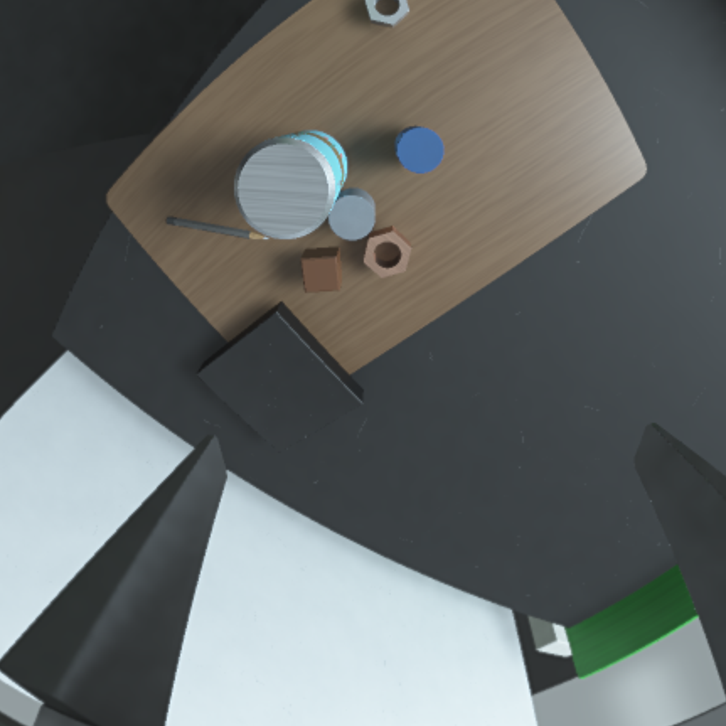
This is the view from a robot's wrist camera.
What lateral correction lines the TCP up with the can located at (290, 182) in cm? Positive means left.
7.2

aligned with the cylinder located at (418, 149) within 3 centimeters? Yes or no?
No

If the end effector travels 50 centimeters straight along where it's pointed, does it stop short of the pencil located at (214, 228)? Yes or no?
No

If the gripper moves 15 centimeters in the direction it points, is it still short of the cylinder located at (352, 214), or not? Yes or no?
Yes

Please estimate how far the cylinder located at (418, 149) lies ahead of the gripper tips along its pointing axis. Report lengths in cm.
26.8

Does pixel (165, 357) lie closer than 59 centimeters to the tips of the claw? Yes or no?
Yes

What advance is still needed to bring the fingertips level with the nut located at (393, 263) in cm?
30.6

